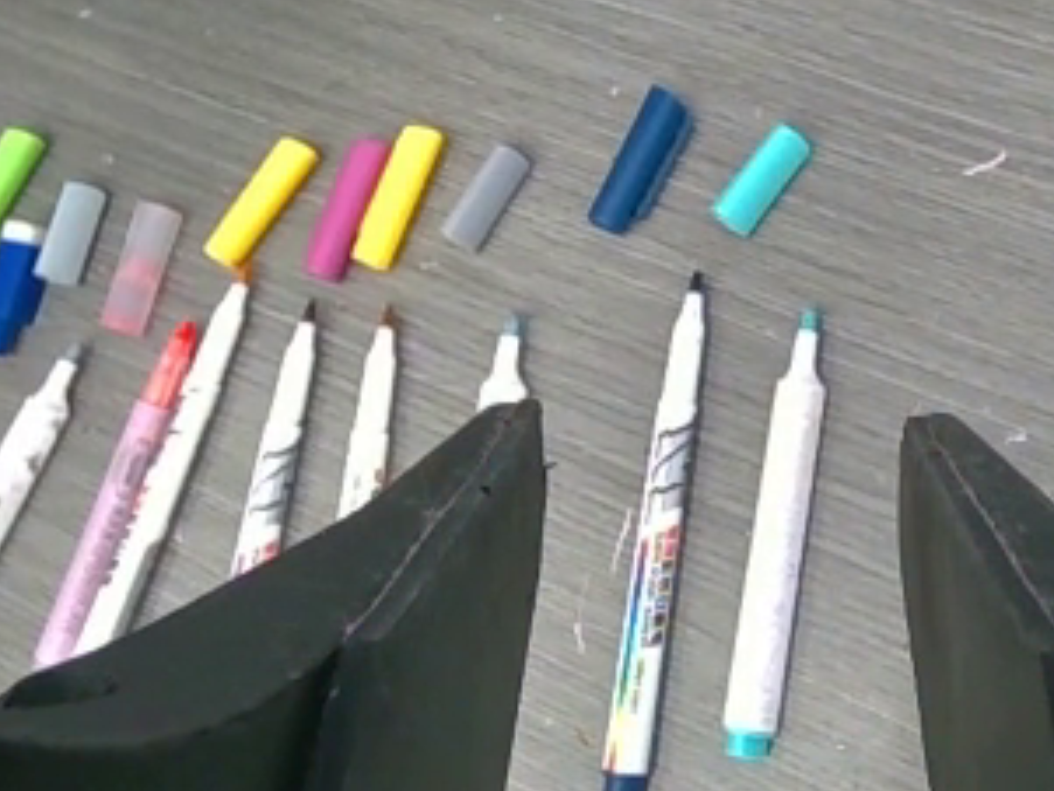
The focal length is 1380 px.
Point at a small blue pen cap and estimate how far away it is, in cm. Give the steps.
Pixel: (782, 155)
Edge pixels: (729, 224), (799, 133)
Apparent size = sqrt((799 - 729)^2 + (224 - 133)^2) = 115 px
Physical size: about 3.1 cm
Depth = focal length * physical size / apparent size = 1380 * 3.1 / 115 = 37.2 cm
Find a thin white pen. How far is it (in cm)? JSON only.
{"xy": [271, 495], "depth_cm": 37.5}
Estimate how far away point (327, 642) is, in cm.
8.3
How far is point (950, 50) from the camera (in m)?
0.37
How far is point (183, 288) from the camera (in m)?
0.41
